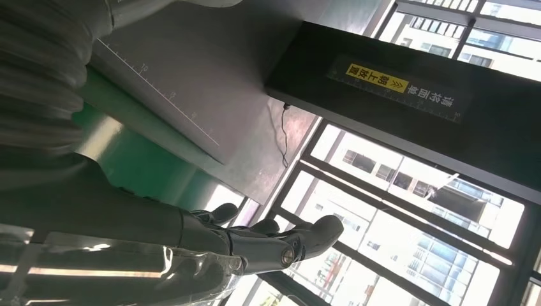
Prompt: The black post at pixel (408, 108) is how far from the camera? Answer missing if you can't see it.
Response: Around 0.379 m.

